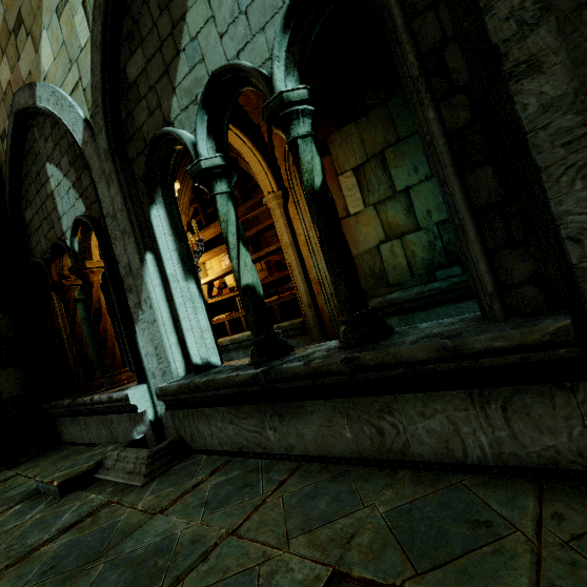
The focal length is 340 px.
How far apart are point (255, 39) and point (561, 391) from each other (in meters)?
3.03

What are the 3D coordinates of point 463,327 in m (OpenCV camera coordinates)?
(0.96, 0.19, 1.87)

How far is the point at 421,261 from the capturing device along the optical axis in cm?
561

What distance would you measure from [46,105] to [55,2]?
1.23 m

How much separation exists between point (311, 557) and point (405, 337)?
4.11ft

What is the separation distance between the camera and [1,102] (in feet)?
19.4

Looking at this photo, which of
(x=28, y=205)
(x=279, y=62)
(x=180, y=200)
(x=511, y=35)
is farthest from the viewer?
(x=180, y=200)

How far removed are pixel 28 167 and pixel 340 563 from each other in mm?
7079

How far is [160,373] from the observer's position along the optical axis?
13.0 feet

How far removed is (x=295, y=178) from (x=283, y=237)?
3.74 ft

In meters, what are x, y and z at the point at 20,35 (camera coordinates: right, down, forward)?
(-4.04, -3.85, 4.99)

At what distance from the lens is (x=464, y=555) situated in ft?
4.59

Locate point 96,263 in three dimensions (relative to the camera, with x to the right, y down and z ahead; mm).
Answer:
(-2848, -453, 4997)

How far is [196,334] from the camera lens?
11.7ft

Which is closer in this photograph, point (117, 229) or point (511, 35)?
point (511, 35)

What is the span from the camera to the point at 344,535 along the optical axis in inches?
69.5

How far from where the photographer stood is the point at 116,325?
1154 centimetres

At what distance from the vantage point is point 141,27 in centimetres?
333

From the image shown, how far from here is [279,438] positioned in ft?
9.07

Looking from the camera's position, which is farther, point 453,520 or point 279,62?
point 279,62

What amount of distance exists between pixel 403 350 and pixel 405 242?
168 inches

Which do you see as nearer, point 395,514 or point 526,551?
point 526,551

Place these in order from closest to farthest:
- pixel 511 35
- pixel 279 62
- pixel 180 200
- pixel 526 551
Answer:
pixel 526 551 < pixel 511 35 < pixel 279 62 < pixel 180 200
